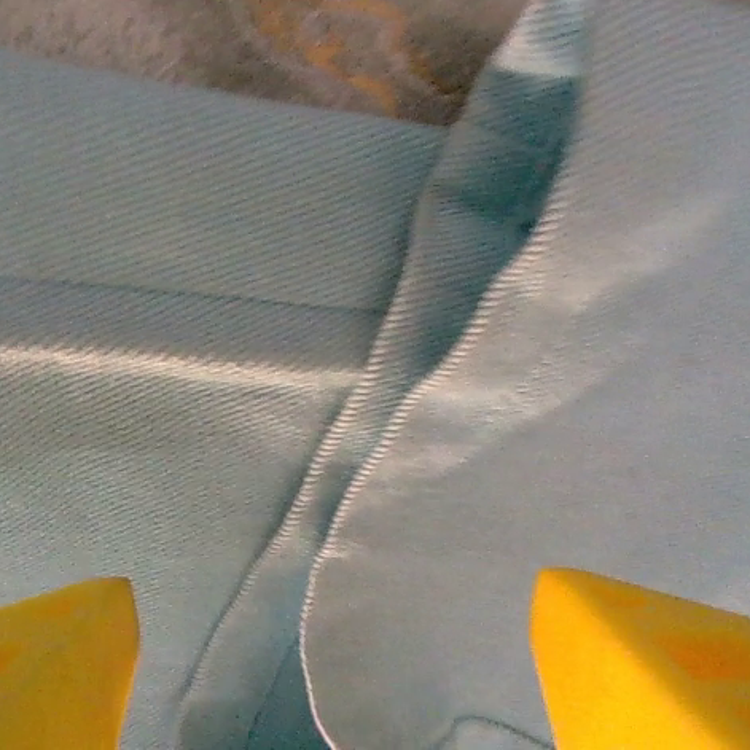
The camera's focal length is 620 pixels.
required TCP move to reach the cloth seen at x=319, y=375: Left by 0.3 centimetres / up by 1.5 centimetres / forward by 4.9 centimetres
